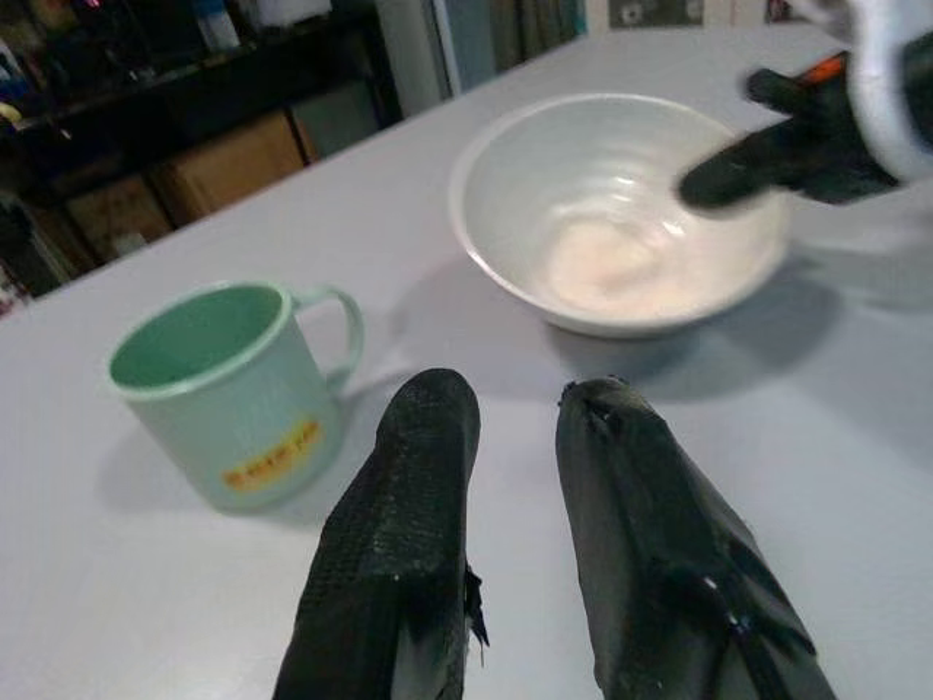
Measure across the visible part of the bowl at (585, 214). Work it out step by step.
Real size ≈ 16.0 cm
Edge pixels: (449, 214), (787, 214)
Apparent size = 787 − 449 = 338 px
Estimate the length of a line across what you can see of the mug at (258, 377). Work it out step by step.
Real size ≈ 10.6 cm
Edge pixels: (191, 294), (329, 463)
Apparent size = √((329 − 191)² + (463 − 294)²) = 218 px
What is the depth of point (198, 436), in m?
0.244
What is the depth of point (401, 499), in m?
0.064
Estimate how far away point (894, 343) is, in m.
0.281
